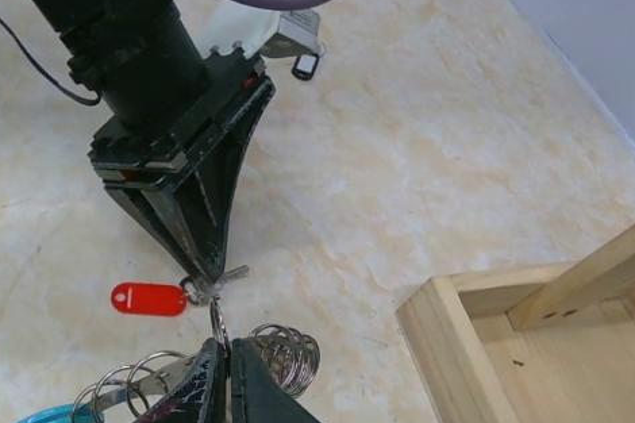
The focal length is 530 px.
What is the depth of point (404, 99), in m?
0.535
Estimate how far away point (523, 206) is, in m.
0.494
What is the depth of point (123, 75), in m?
0.253
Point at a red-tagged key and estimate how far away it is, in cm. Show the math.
Pixel: (161, 300)
Edge pixels: (111, 296), (186, 301)
Size in the image = sqrt((186 - 111)^2 + (301 - 296)^2) = 75 px
True size ≈ 4.8 cm
Distance = focal length * true size / size in the image = 530 * 4.8 / 75 = 33.9 cm
